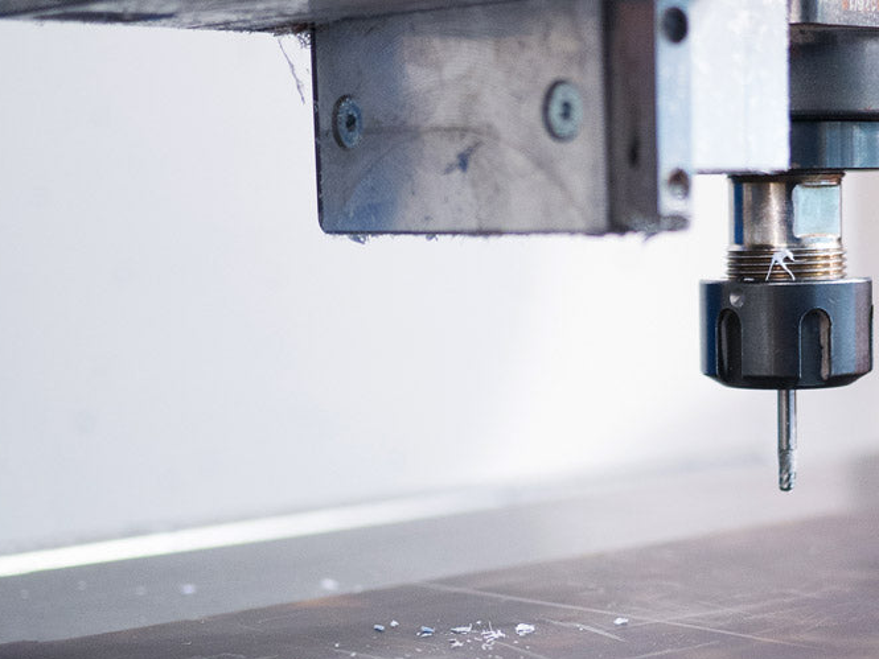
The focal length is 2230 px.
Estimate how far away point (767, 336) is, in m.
0.47
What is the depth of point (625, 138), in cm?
41.7
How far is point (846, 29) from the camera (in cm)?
45.9
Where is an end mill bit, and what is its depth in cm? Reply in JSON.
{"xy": [788, 439], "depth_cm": 48.5}
